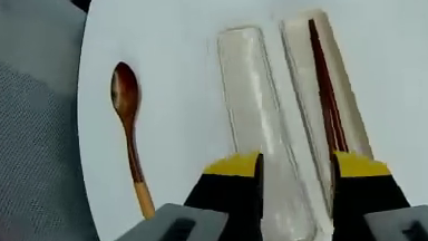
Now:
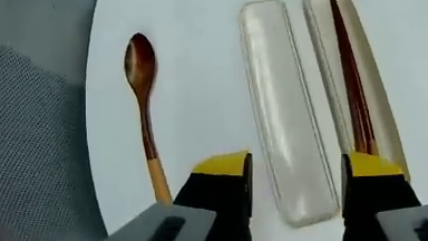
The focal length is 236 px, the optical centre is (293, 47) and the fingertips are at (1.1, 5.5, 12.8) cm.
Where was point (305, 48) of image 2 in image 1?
[282, 78]
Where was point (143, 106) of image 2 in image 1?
[128, 133]
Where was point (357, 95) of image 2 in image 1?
[335, 122]
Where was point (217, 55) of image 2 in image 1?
[196, 83]
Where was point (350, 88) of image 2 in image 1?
[327, 119]
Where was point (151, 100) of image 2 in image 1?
[136, 127]
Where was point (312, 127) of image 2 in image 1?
[289, 159]
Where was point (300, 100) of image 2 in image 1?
[277, 131]
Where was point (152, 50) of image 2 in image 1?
[135, 79]
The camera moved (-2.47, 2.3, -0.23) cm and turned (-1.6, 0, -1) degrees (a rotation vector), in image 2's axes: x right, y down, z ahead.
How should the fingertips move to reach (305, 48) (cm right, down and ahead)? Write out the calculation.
Match in image 1: (282, 78)
Lens distortion: small
Corrected for the turn = (282, 78) rotated by (1.6, 0, 1) degrees = (282, 71)
Disparity in x = 282 - 305 = -23 px
Pixels from centre = 282 - 293 = -11 px
Depth = (focal length · move right - pixels from centre · move ahead) / disparity = (236 · (-2.47) - (-11) · (-0.23)) / (-23) = (-582.92 - 2.53) / (-23) = -585.45 / (-23) = 25.5 cm
Right of the camera = (x - centre x) · depth / focal length = (305 - 293) · 25.5 / 236 = 1.3 cm
Down from the camera = (y - centre y) · depth / focal length = (48 - 47) · 25.5 / 236 = 0.1 cm
From the fingertips = (right, down, depth) - fingertips = (1.3, 0.1, 25.5) - (1.1, 5.5, 12.8) = (0.2, -5.4, 12.7) cm
Would the fingertips close on that exact spot? no
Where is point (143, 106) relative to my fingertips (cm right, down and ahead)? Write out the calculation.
Match in image 1: (128, 133)
Lens distortion: too large to triangulate
Depth ≈ 19.3 cm
Right of the camera ≈ -14.8 cm
Down from the camera ≈ 5.9 cm
From the fingertips = (right, down, depth) - fingertips = (-14.8, 5.9, 19.3) - (1.1, 5.5, 12.8) = (-15.9, 0.4, 6.5) cm
Would the fingertips close on that exact spot? no
